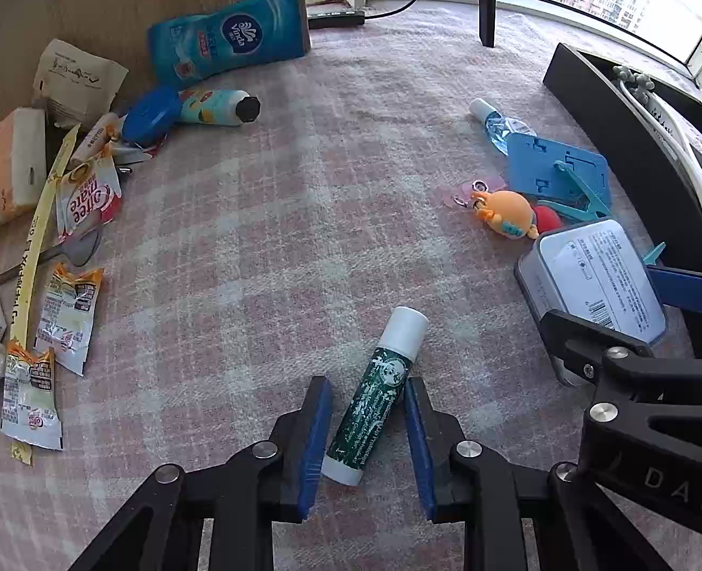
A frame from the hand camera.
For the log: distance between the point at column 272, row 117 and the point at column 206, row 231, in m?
0.090m
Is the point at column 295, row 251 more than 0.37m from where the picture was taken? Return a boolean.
false
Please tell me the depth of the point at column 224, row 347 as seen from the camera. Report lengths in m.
0.134m, roughly.
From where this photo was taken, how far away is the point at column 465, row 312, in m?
Looks like 0.138m.
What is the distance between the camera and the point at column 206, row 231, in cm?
Somewhere near 15.7cm.
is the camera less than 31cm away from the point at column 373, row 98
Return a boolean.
true
